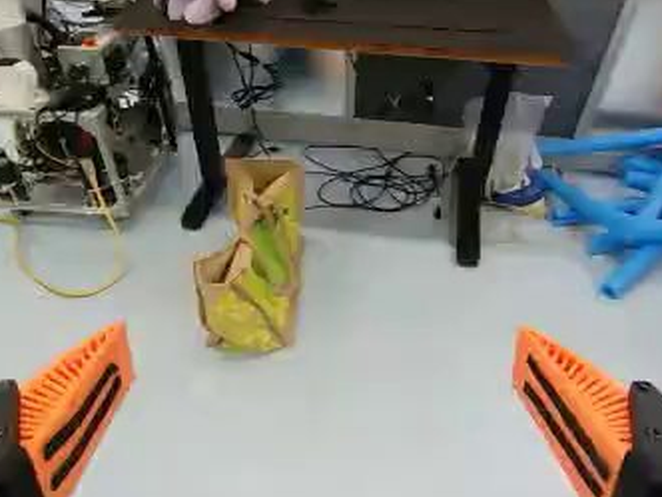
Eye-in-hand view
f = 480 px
The distance of the dark tabletop at pixel (x=405, y=24) from pixel (x=24, y=130) is about 1164 mm.
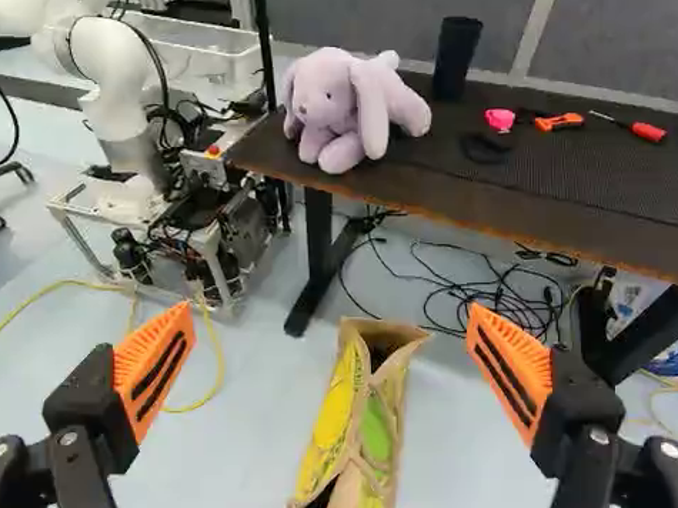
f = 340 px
The distance of pixel (x=677, y=166) from pixel (x=223, y=451) is about 1174 mm.
